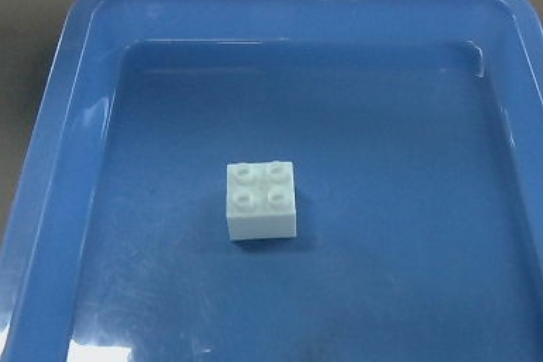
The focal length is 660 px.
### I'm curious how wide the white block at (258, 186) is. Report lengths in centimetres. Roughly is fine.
3 centimetres

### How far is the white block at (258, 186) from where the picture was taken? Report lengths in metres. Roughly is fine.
0.31 metres

